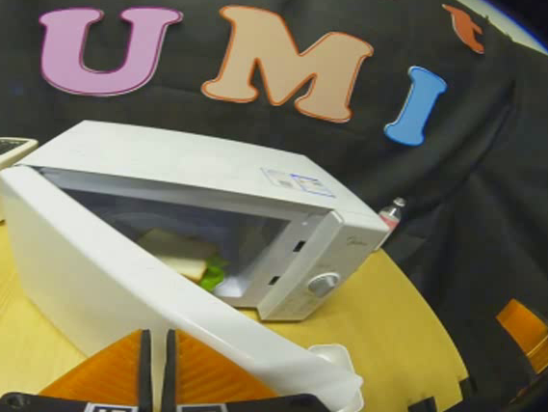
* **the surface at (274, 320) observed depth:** 45 cm
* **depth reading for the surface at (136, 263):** 17 cm
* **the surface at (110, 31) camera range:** 48 cm
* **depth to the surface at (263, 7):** 54 cm
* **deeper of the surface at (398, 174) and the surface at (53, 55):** the surface at (398, 174)
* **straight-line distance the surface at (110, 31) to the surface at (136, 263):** 60 cm
